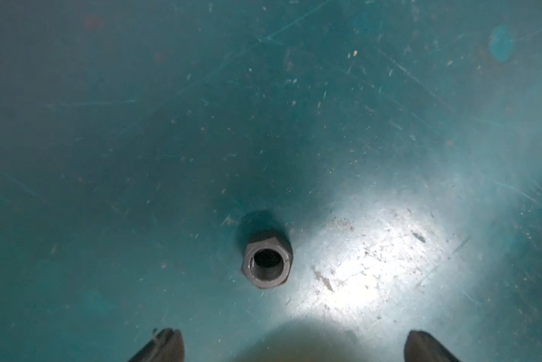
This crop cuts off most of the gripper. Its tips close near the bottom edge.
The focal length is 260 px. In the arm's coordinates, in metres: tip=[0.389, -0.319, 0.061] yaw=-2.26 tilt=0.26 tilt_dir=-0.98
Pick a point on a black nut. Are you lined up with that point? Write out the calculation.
Black nut: at (268, 254)
Going straight down, the gripper lands at: (287, 277)
Offset right in the image ≈ -0.010 m
Offset up in the image ≈ 0.014 m
Image right, in the arm's axes = (cos(yaw), sin(yaw)) = (cos(-2.26), sin(-2.26)) = (-0.636, -0.772)
Image up, in the arm's axes = (-sin(yaw), cos(yaw)) = (0.772, -0.636)
Move = offset right · image right + offset up · image up = -0.010 · (-0.636, -0.772) + 0.014 · (0.772, -0.636) = (0.017, -0.001) m
New position = tip + move = (0.389, -0.319) + (0.017, -0.001) = (0.406, -0.320) m
Distance to move = √(0.017² + (-0.001)²) = 0.017 m
Lined up (within 0.02 m)? 0.017 < 0.02, so yes
